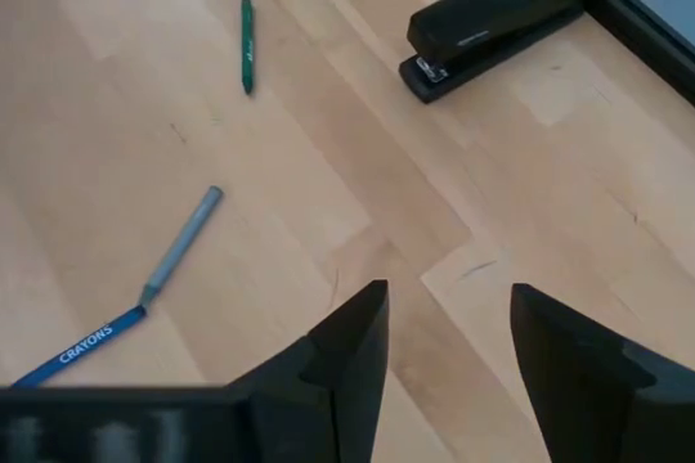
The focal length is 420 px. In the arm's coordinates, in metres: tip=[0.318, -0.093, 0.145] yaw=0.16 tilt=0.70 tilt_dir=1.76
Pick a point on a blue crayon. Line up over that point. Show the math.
Blue crayon: at (80, 346)
Where the gripper would land: (429, 344)
Gap right in the image ≈ -0.210 m
Gap up in the image ≈ -0.003 m
Image right, in the arm's axes = (cos(yaw), sin(yaw)) = (cos(0.16), sin(0.16)) = (0.987, 0.159)
Image up, in the arm's axes = (-sin(yaw), cos(yaw)) = (-0.159, 0.987)
Move = gap right × image right + gap up × image up = -0.210 × (0.987, 0.159) + (-0.003) × (-0.159, 0.987) = (-0.207, -0.036) m
New position = tip + move = (0.318, -0.093) + (-0.207, -0.036) = (0.111, -0.129) m
Distance to move = √((-0.207)² + (-0.036)²) = 0.210 m
Lined up before the move (within 0.02 m)? 0.210 ≥ 0.02, so no
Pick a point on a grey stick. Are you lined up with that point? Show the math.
Grey stick: at (183, 245)
Where the gripper would land: (429, 344)
Gap right in the image ≈ -0.159 m
Gap up in the image ≈ 0.061 m
Image right, in the arm's axes = (cos(yaw), sin(yaw)) = (cos(0.16), sin(0.16)) = (0.987, 0.159)
Image up, in the arm's axes = (-sin(yaw), cos(yaw)) = (-0.159, 0.987)
Move = gap right × image right + gap up × image up = -0.159 × (0.987, 0.159) + 0.061 × (-0.159, 0.987) = (-0.167, 0.035) m
New position = tip + move = (0.318, -0.093) + (-0.167, 0.035) = (0.151, -0.058) m
Distance to move = √((-0.167)² + 0.035²) = 0.171 m
Lined up (within 0.02 m)? 0.171 ≥ 0.02, so no
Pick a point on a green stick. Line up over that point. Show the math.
Green stick: at (245, 46)
Where the gripper would land: (429, 344)
Gap right in the image ≈ -0.138 m
Gap up in the image ≈ 0.221 m
Image right, in the arm's axes = (cos(yaw), sin(yaw)) = (cos(0.16), sin(0.16)) = (0.987, 0.159)
Image up, in the arm's axes = (-sin(yaw), cos(yaw)) = (-0.159, 0.987)
Move = gap right × image right + gap up × image up = -0.138 × (0.987, 0.159) + 0.221 × (-0.159, 0.987) = (-0.171, 0.196) m
New position = tip + move = (0.318, -0.093) + (-0.171, 0.196) = (0.147, 0.103) m
Distance to move = √((-0.171)² + 0.196²) = 0.260 m
Lined up before the move (within 0.02 m)? 0.260 ≥ 0.02, so no
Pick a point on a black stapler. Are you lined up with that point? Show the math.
Black stapler: at (492, 31)
Where the gripper would land: (429, 344)
Gap right in the image ≈ 0.046 m
Gap up in the image ≈ 0.201 m
Image right, in the arm's axes = (cos(yaw), sin(yaw)) = (cos(0.16), sin(0.16)) = (0.987, 0.159)
Image up, in the arm's axes = (-sin(yaw), cos(yaw)) = (-0.159, 0.987)
Move = gap right × image right + gap up × image up = 0.046 × (0.987, 0.159) + 0.201 × (-0.159, 0.987) = (0.013, 0.206) m
New position = tip + move = (0.318, -0.093) + (0.013, 0.206) = (0.331, 0.113) m
Distance to move = √(0.013² + 0.206²) = 0.206 m
Lined up (within 0.02 m)? 0.206 ≥ 0.02, so no
